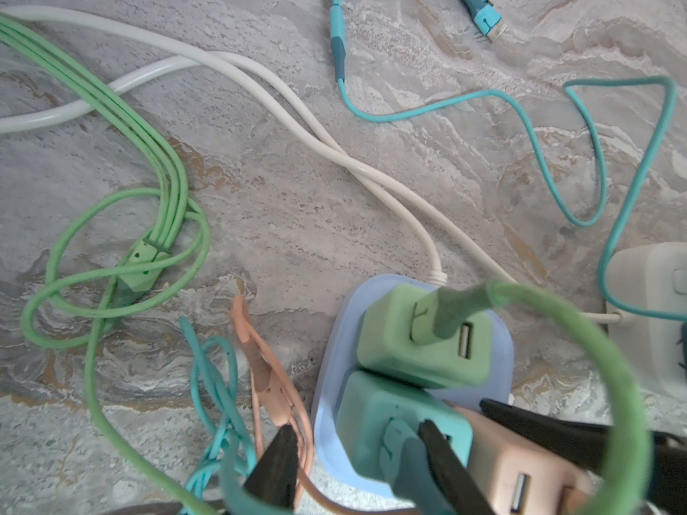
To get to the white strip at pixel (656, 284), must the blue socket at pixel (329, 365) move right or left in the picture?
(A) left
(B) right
(B) right
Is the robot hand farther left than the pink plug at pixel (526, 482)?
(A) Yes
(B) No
(A) Yes
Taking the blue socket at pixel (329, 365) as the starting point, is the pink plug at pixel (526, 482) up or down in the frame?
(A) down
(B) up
(A) down
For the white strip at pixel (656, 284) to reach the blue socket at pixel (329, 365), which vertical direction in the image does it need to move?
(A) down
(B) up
(A) down
